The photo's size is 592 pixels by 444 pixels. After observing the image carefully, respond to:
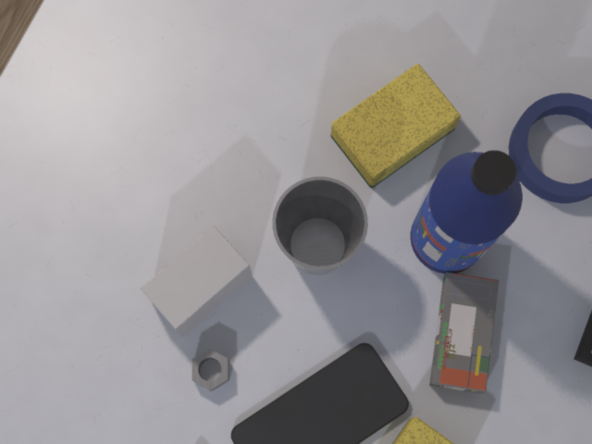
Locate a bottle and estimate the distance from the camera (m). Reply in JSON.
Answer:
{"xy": [466, 211], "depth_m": 0.725}

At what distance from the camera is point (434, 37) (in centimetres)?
94.8

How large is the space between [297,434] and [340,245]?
0.577 feet

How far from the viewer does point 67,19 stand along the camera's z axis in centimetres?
95.3

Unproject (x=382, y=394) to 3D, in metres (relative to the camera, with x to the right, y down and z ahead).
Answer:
(0.077, 0.154, 0.860)

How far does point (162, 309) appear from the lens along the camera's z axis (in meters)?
0.829

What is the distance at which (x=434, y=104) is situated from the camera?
0.895 m

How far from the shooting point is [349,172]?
0.916 metres

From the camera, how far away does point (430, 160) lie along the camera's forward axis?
91.9 centimetres

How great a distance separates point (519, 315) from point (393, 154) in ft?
0.617

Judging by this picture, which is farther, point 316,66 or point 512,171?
point 316,66

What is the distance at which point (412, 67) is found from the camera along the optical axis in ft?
2.970

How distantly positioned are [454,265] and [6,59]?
119.7 centimetres

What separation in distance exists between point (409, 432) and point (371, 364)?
7.3cm

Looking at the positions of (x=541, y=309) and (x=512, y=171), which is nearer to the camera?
(x=512, y=171)

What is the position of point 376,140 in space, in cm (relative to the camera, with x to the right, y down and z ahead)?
(7.4, -7.5, 88.7)

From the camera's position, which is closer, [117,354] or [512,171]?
[512,171]

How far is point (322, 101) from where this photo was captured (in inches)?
36.73
